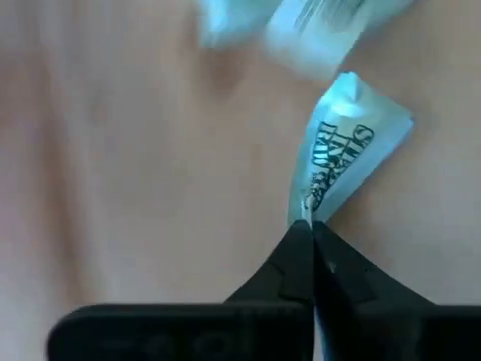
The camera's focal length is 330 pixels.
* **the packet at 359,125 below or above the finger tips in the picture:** above
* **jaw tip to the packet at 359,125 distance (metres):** 0.041
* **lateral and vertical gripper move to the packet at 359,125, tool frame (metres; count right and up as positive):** 0.014, 0.038
